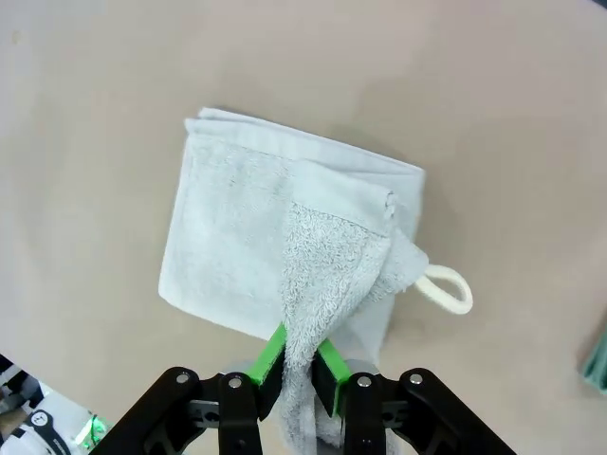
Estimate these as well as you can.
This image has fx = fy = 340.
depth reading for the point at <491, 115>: 21.8 centimetres.
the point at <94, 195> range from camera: 28.7 centimetres.
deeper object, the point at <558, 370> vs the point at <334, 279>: The point at <558, 370>.
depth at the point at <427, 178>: 23.9 centimetres.
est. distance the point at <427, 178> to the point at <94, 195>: 29.7 centimetres.
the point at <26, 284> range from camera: 34.4 centimetres.
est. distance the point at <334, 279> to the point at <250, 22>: 21.3 centimetres.
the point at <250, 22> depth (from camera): 22.7 centimetres.
